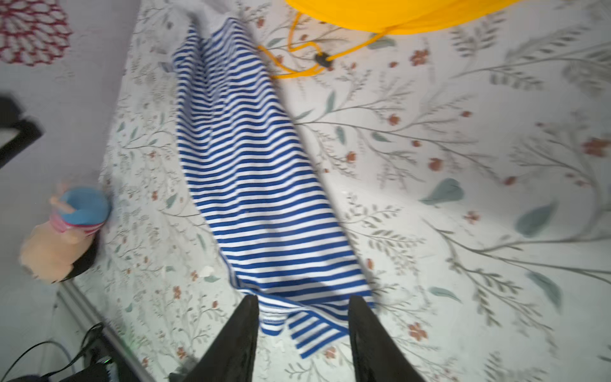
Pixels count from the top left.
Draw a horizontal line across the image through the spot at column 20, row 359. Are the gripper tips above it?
Yes.

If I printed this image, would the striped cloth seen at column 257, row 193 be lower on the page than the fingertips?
No.

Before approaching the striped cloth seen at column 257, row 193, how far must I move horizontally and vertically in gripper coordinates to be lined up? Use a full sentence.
To line the gripper up with the striped cloth seen at column 257, row 193 in its own frame, it should move 52mm left and 34mm down.

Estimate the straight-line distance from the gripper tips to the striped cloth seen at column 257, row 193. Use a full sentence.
The separation between the fingertips and the striped cloth seen at column 257, row 193 measures 174mm.

